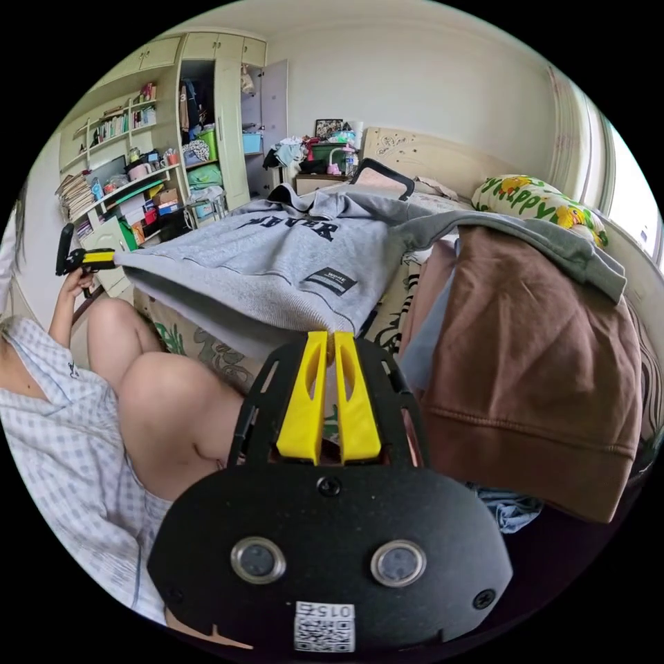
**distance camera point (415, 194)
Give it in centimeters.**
141.2 cm.

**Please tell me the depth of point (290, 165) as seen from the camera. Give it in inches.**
70.7 in.

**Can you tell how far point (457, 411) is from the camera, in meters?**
0.150 m.

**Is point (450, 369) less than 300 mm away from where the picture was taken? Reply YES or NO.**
YES.

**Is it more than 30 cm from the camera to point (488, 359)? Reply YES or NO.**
NO.

